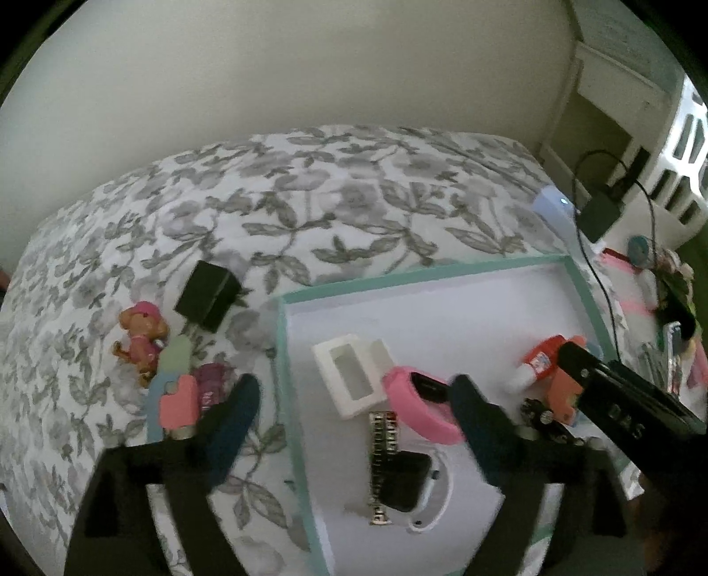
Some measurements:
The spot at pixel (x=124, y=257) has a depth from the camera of 25 centimetres.
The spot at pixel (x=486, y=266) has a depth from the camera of 21 centimetres.
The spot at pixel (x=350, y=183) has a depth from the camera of 28 centimetres.
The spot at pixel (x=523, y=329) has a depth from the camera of 20 centimetres.
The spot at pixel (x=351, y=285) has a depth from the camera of 20 centimetres.
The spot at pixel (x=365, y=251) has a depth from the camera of 24 centimetres.
